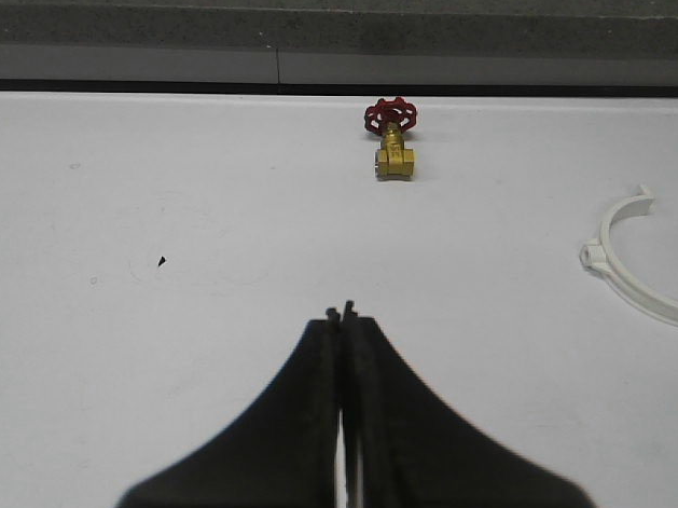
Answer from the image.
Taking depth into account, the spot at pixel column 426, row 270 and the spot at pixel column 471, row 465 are 362 millimetres apart.
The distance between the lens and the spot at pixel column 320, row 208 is 463 millimetres.
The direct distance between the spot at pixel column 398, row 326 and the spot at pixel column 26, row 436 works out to 251 millimetres.
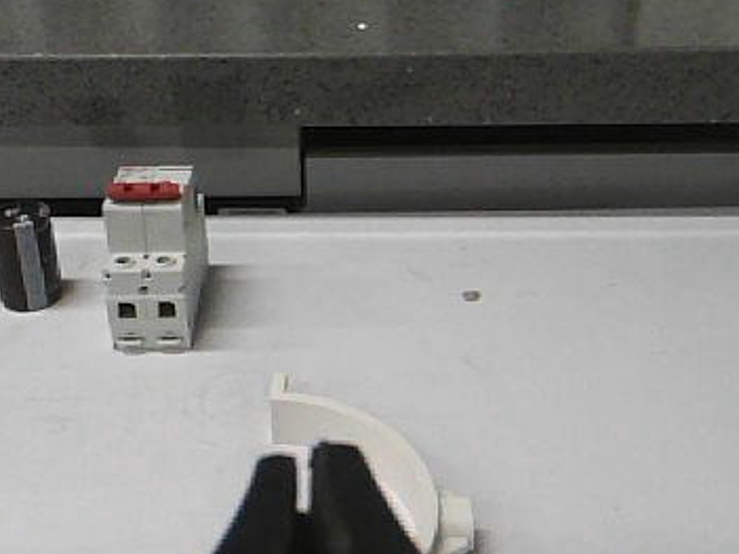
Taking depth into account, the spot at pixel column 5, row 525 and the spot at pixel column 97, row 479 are 37 millimetres apart.
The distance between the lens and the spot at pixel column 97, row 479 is 389 millimetres.
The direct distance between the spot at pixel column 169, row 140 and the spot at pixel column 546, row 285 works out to 215 millimetres.
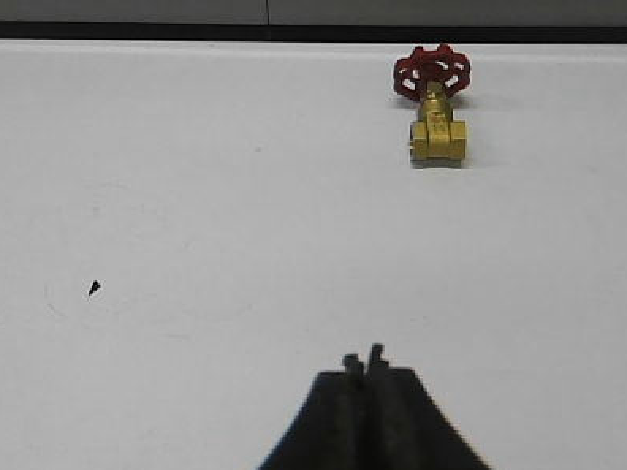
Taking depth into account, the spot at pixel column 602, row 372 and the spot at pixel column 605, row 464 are 50 millimetres apart.
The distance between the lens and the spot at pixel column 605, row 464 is 351 millimetres.
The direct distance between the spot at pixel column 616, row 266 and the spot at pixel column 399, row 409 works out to 362 millimetres.
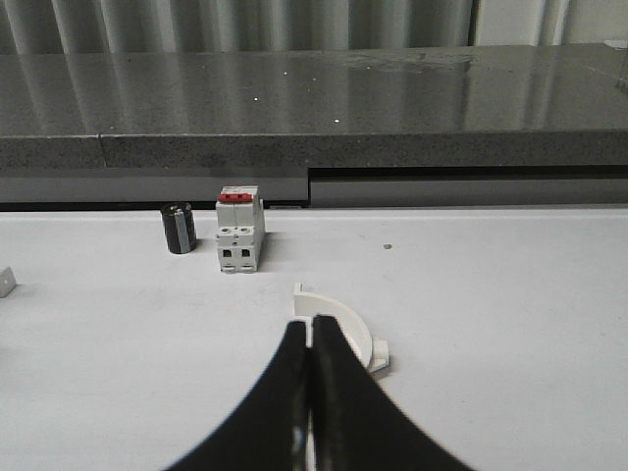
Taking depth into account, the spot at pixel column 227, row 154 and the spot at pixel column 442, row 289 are 273 millimetres apart.
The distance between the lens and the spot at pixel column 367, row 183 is 569 millimetres.
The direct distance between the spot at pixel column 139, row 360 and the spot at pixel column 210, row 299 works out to 83 millimetres.
